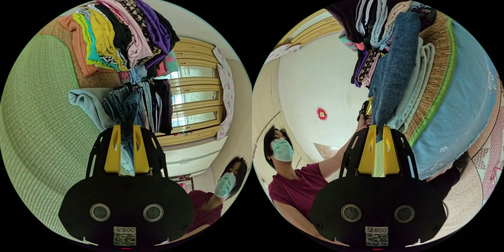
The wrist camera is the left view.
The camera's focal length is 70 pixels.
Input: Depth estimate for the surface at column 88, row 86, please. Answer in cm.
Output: 35 cm.
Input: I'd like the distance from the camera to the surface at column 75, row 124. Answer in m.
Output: 0.27 m.
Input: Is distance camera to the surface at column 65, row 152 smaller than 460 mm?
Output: Yes.
